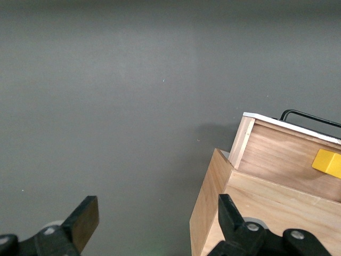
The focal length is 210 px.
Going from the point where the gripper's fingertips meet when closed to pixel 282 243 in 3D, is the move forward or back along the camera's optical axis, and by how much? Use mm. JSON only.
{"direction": "back", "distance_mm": 66}

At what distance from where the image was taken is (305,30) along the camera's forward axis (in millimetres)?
568

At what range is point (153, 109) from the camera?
2.021ft

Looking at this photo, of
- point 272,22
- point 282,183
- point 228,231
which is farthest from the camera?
point 272,22

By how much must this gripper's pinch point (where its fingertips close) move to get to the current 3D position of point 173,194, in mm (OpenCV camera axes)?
(14, 141, 490)

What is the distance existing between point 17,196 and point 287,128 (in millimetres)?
819

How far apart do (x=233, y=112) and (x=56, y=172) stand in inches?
22.99

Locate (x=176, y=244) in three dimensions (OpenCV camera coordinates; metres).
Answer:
(0.017, 0.376, 0.680)

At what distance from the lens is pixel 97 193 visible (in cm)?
66.3

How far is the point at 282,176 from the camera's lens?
493 mm

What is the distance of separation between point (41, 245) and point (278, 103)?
2.111 ft

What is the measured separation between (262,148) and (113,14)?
0.54 meters

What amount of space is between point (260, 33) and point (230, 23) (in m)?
0.09

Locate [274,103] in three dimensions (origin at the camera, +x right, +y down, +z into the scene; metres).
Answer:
(0.299, -0.079, 0.603)

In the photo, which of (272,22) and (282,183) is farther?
(272,22)

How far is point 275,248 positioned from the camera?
0.10m

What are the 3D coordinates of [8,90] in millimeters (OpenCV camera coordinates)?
(-497, -121, 623)

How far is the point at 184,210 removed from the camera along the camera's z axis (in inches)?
26.02

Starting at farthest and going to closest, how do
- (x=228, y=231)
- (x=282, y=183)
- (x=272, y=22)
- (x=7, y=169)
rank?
(x=7, y=169) > (x=272, y=22) > (x=282, y=183) > (x=228, y=231)

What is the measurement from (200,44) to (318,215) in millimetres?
499

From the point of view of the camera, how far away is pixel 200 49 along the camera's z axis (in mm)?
585

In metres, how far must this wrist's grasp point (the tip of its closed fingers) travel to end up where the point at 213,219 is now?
0.32

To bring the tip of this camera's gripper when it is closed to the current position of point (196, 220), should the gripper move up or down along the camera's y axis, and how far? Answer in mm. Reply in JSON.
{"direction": "down", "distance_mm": 190}

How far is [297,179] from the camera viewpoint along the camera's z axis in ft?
1.62

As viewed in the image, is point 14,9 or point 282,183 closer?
point 282,183

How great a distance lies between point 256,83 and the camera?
23.45 inches

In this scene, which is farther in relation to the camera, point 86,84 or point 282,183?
point 86,84
